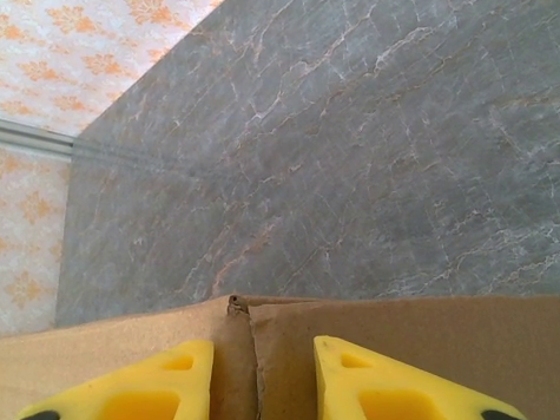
Input: Of the two, the point at (270,70) and the point at (463,110), which is closest to the camera?
Output: The point at (463,110) sits closer.
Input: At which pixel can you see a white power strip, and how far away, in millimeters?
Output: I can't see the white power strip here.
